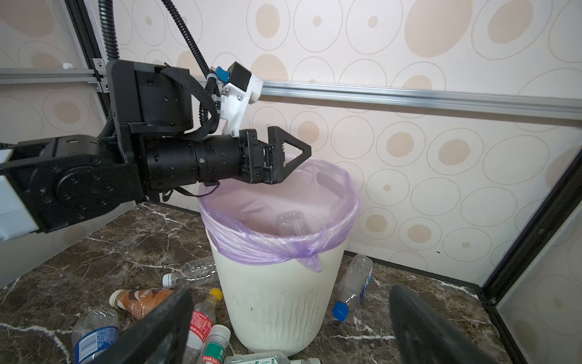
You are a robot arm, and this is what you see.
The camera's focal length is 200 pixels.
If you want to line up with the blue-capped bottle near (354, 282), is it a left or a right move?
Should be right.
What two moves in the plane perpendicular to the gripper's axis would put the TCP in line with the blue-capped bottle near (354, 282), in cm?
You'd move 15.2 centimetres right and 32.3 centimetres down.
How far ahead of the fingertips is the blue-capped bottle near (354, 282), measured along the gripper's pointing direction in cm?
Around 25.8 centimetres forward.
